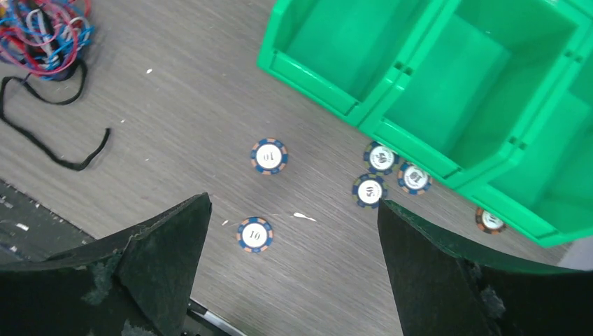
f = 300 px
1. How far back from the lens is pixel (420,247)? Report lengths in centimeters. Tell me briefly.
Along the camera's viewing axis, pixel (420,247) is 9.7 centimeters out.
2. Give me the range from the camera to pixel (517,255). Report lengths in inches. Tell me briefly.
Along the camera's viewing axis, pixel (517,255) is 13.9 inches out.
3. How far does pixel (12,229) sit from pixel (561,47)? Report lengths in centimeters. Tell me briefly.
The straight-line distance between pixel (561,47) and pixel (12,229) is 58.0 centimeters.
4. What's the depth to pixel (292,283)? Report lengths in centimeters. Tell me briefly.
The camera is separated from pixel (292,283) by 34.8 centimeters.
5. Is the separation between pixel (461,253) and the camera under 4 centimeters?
nope
